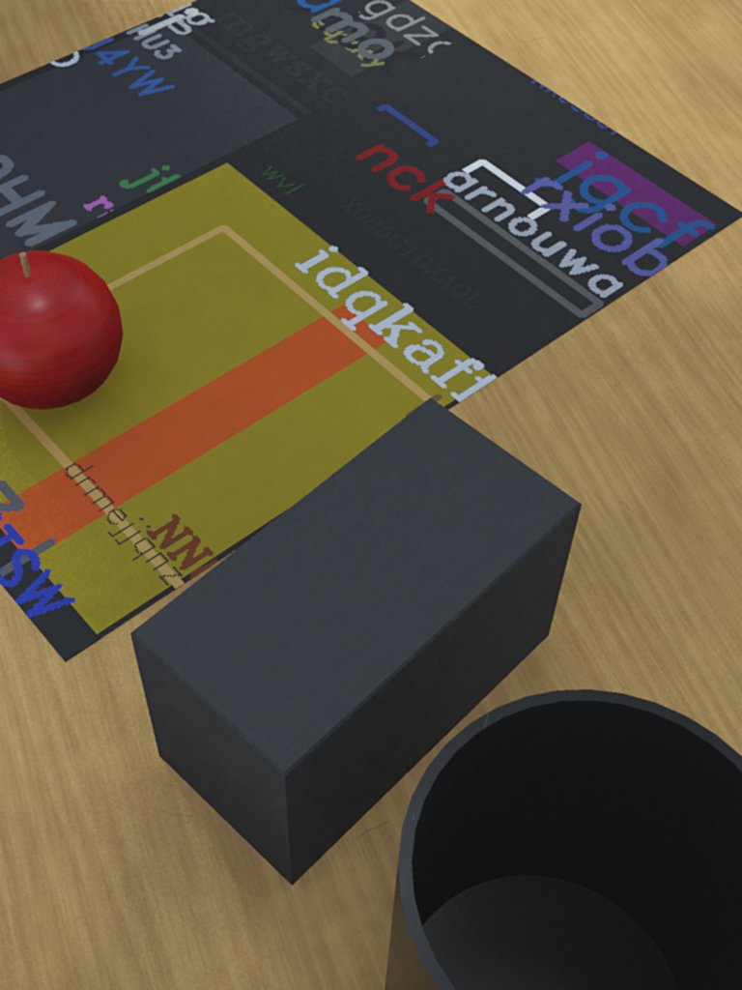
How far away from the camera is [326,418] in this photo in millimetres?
514

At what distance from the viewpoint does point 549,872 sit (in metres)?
0.392

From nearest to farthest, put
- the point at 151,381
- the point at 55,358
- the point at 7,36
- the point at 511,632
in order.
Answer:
the point at 511,632, the point at 55,358, the point at 151,381, the point at 7,36

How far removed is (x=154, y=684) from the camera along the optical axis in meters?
0.374

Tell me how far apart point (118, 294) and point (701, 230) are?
0.268m

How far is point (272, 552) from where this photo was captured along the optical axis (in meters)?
0.378

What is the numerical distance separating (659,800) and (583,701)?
0.150 feet

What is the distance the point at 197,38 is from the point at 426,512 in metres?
0.396

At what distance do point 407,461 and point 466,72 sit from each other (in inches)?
13.35

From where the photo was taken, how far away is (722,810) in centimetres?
31.3

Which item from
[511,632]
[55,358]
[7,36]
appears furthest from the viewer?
[7,36]

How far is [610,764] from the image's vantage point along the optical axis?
33.1 cm

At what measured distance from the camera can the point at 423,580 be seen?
14.67 inches

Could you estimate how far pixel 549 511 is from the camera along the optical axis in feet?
1.277

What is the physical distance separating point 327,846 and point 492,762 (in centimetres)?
9.7

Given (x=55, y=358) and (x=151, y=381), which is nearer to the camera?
(x=55, y=358)

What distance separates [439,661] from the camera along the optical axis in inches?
14.81

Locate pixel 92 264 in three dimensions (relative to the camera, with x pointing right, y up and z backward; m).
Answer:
(-0.124, 0.103, -0.567)

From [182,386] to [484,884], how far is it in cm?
23.8

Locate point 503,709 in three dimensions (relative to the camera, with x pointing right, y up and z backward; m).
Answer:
(0.032, -0.051, -0.306)

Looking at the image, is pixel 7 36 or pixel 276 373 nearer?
pixel 276 373

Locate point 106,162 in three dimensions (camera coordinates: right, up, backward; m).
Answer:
(-0.127, 0.159, -0.611)

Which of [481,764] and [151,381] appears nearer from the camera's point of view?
[481,764]
